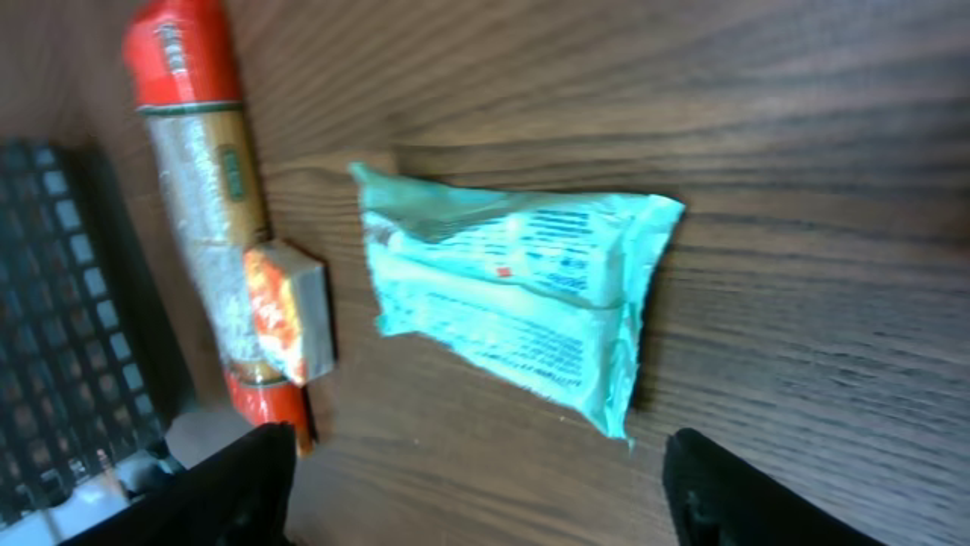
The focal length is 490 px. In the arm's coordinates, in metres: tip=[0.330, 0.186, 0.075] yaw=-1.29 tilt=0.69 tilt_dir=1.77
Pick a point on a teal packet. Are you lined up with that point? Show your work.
Teal packet: at (510, 270)
Going straight down, the gripper lands at: (631, 323)
Error right in the picture ≈ -0.039 m
Error up in the picture ≈ 0.009 m
Picture right, in the arm's axes = (cos(yaw), sin(yaw)) = (cos(-1.29), sin(-1.29)) = (0.277, -0.961)
Picture up, in the arm's axes = (-sin(yaw), cos(yaw)) = (0.961, 0.277)
Move = error right · picture right + error up · picture up = -0.039 · (0.277, -0.961) + 0.009 · (0.961, 0.277) = (-0.002, 0.040) m
Target = tip + move = (0.330, 0.186) + (-0.002, 0.040) = (0.328, 0.226) m
Distance to move = √((-0.002)² + 0.040²) = 0.040 m
Lined up (within 0.02 m)? 0.040 ≥ 0.02, so no
